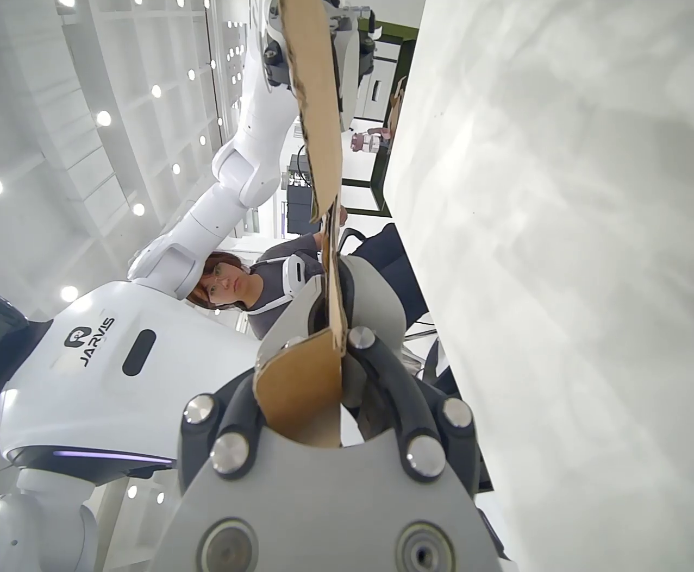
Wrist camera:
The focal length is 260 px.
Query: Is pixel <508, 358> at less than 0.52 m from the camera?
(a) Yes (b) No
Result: (a) Yes
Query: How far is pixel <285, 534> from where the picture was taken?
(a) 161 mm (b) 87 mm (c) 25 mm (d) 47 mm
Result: (d) 47 mm
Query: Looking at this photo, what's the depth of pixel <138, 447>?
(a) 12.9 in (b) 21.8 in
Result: (a) 12.9 in
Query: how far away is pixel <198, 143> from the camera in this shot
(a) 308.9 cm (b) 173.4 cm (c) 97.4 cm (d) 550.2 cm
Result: (d) 550.2 cm
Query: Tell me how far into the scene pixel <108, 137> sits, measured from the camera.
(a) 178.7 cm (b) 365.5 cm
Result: (b) 365.5 cm
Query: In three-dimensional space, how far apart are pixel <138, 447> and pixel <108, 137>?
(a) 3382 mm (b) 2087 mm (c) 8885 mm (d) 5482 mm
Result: (d) 5482 mm
